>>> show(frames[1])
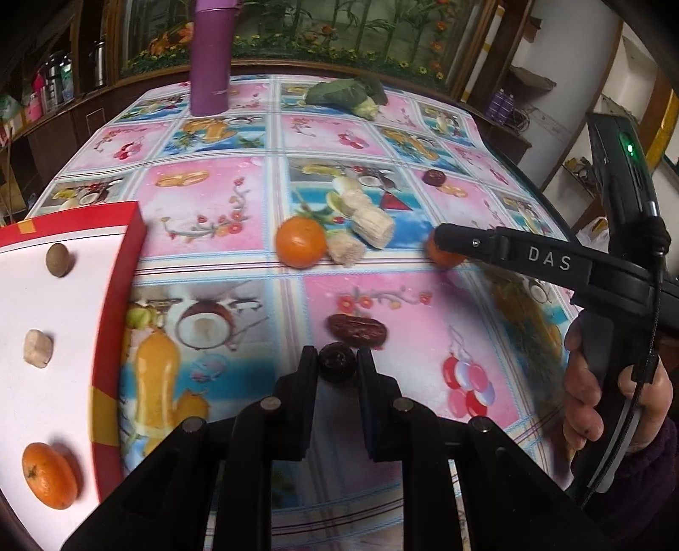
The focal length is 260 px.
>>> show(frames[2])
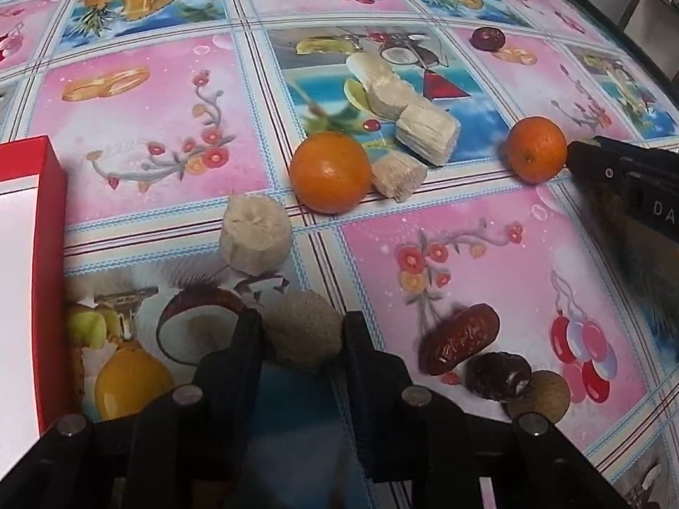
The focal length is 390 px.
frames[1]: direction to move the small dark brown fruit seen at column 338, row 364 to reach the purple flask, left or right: left
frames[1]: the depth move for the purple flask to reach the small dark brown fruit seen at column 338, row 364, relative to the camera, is closer
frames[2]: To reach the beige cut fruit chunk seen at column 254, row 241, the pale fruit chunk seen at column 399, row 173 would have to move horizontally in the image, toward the left.
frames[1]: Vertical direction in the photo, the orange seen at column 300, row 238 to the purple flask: up.
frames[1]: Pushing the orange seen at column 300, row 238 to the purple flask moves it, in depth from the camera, farther
